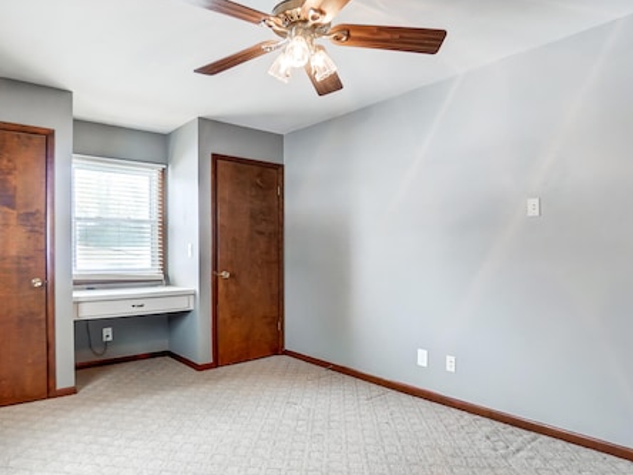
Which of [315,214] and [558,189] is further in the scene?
[315,214]

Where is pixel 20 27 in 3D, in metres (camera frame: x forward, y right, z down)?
(2.21, -1.60, -1.13)

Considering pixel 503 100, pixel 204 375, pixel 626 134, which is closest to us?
pixel 626 134

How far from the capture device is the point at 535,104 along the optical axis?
2.65 m

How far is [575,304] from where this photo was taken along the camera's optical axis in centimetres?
246

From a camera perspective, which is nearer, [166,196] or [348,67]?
[348,67]

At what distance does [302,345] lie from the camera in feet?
13.8

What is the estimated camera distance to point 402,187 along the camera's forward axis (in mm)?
3339

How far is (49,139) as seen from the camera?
3070 mm

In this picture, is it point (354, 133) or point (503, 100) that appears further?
point (354, 133)

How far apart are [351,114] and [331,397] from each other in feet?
7.80

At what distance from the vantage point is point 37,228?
3.02 m

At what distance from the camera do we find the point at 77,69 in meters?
2.75

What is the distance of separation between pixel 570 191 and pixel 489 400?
4.60ft

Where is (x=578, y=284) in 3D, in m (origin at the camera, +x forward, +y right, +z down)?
(2.46, 1.48, 0.27)

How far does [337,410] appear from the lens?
115 inches

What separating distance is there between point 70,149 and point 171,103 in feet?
2.83

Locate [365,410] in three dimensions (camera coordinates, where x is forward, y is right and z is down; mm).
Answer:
(2915, 335, 1199)

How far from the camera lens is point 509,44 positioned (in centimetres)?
260

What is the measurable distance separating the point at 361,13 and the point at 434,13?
0.37 metres

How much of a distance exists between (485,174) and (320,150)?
1.68m

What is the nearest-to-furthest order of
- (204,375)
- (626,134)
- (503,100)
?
(626,134) < (503,100) < (204,375)

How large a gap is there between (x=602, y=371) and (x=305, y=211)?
8.79ft
